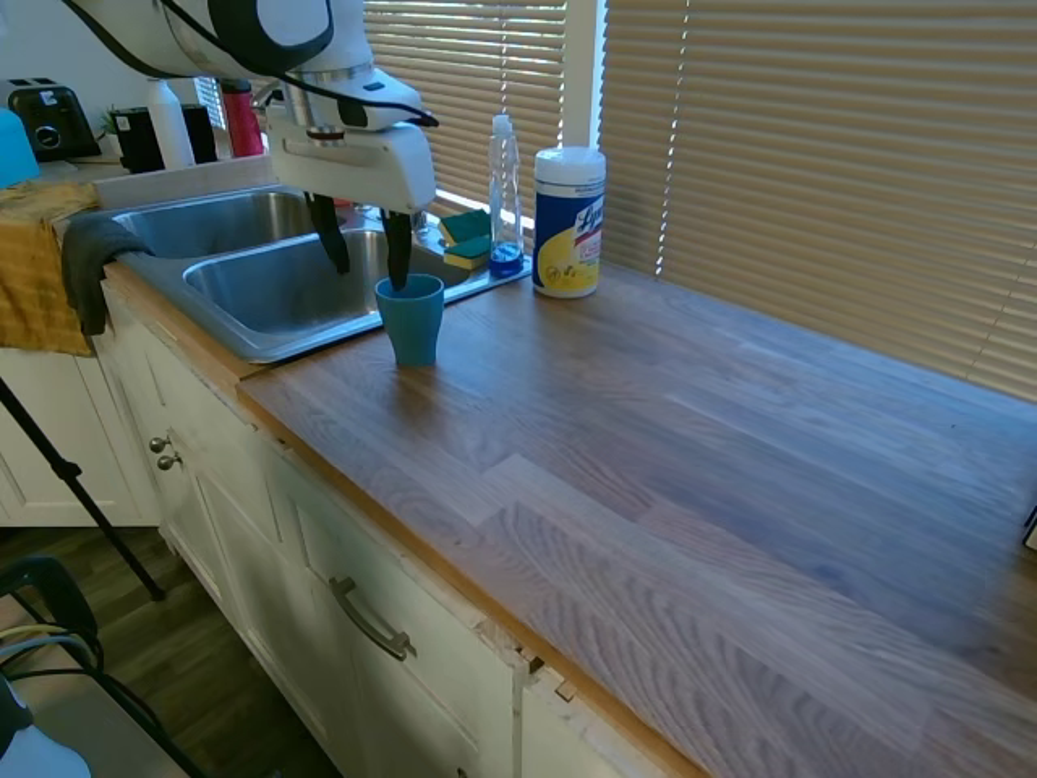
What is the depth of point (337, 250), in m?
0.710
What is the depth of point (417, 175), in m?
0.582
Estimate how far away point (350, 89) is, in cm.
55.3
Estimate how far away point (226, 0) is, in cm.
43.9
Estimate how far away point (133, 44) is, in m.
0.496
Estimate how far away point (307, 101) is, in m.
0.563
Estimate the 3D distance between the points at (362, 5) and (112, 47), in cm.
20.2
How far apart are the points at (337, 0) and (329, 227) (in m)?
0.228
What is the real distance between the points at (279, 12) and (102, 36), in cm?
15.7
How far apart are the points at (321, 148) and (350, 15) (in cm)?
12.7
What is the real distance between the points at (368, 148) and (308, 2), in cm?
13.1
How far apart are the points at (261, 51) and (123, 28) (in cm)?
11.8
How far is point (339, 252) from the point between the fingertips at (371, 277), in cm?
4.7
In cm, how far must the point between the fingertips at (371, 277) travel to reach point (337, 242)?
5.4
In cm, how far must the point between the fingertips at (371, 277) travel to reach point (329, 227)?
6.9
